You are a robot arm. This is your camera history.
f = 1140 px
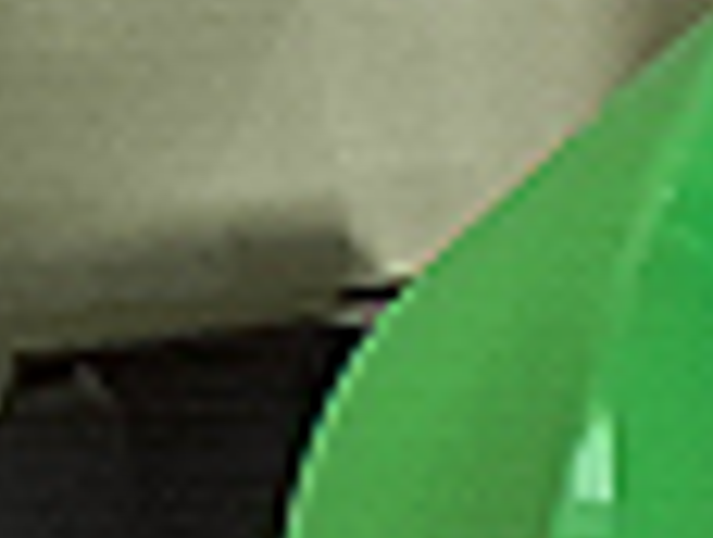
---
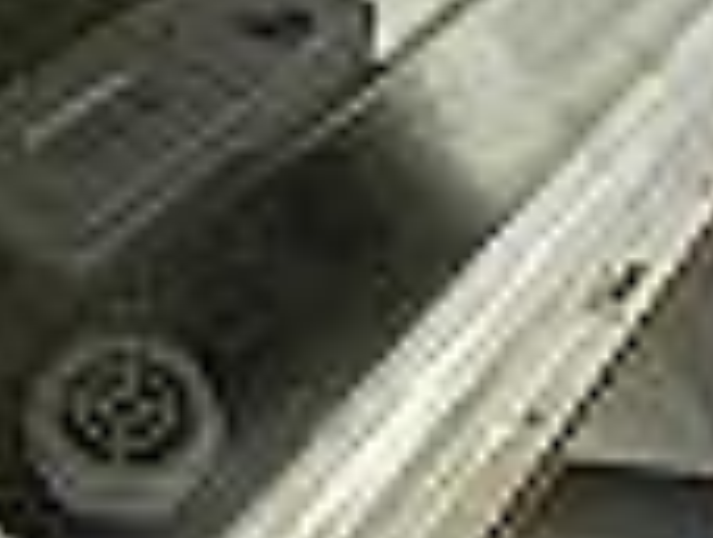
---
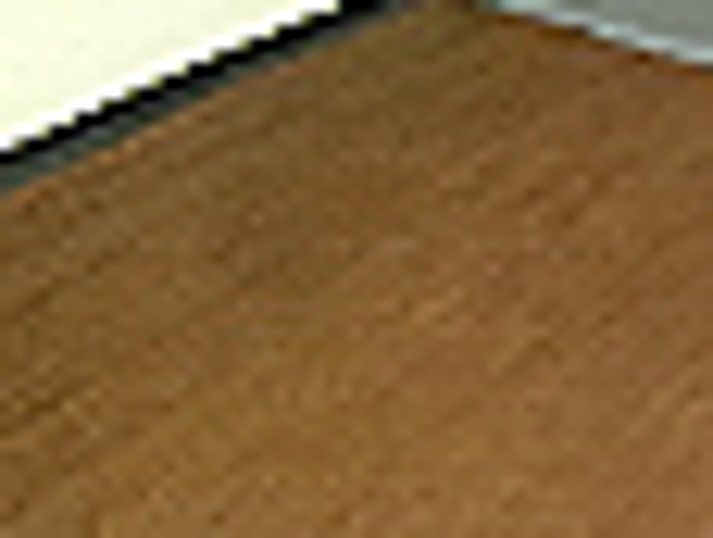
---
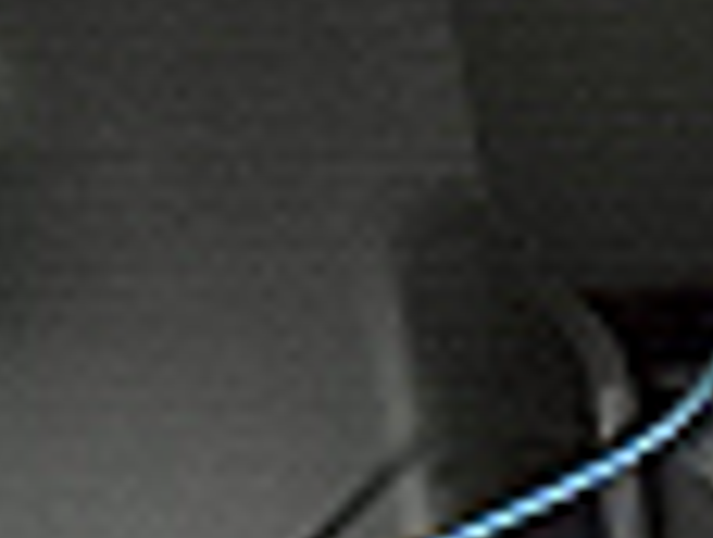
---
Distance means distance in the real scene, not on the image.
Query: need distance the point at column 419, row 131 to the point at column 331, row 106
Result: 0.027 metres
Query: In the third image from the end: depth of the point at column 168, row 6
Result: 0.461 metres
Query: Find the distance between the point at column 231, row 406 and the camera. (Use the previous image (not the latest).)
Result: 1.387 metres
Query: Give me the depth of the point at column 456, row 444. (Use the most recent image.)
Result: 0.324 metres
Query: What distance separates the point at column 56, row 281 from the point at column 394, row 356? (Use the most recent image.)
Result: 0.095 metres
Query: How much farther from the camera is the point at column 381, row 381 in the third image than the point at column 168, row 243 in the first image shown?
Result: 0.638 metres
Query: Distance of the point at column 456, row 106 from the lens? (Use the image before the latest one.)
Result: 1.546 metres
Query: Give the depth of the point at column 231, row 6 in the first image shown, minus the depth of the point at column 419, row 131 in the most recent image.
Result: 0.701 metres
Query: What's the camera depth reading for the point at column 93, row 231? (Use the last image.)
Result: 0.302 metres
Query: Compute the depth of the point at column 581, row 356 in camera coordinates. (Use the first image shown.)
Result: 0.126 metres
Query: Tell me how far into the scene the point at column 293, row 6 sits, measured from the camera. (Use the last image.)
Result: 0.326 metres
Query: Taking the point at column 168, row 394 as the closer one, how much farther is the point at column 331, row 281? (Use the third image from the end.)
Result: 0.049 metres
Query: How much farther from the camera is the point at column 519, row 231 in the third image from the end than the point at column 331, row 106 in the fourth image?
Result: 0.079 metres
